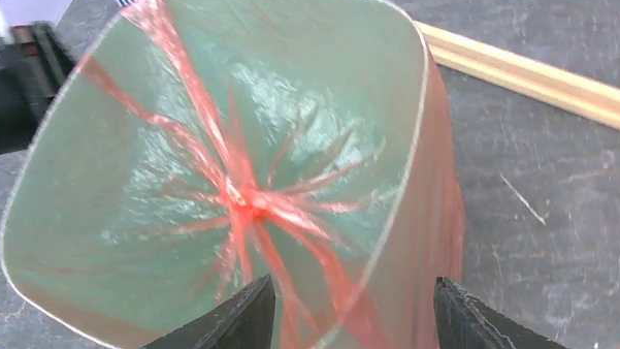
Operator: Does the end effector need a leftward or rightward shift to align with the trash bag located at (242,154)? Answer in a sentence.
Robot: Compared with the jaws, the trash bag located at (242,154) is off to the left.
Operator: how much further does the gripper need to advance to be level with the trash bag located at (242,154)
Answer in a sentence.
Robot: Along the tool axis, the trash bag located at (242,154) sits beyond the tool tip by 14.8 centimeters.
